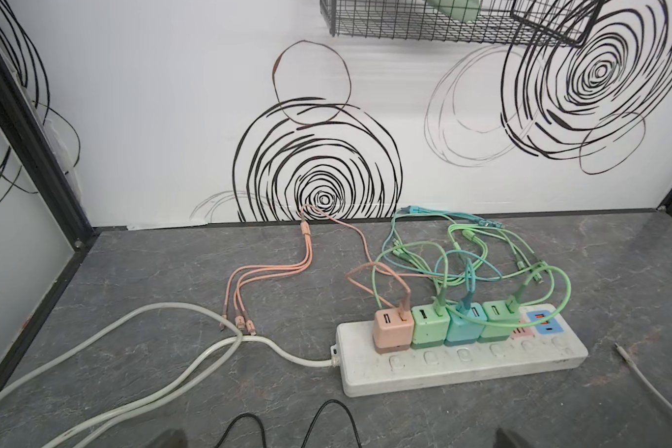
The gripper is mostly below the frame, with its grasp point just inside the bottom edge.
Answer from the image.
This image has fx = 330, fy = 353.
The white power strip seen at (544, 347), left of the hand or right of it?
Right.
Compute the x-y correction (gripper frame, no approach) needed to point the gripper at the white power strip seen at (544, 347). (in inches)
Right: 10.0 inches / down: 7.3 inches.
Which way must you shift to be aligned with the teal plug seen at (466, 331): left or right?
Right.
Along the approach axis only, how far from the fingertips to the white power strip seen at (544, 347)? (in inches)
Approx. 9.7 inches.
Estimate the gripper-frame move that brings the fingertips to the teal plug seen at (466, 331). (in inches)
Right: 5.8 inches / down: 6.0 inches / forward: 9.3 inches.
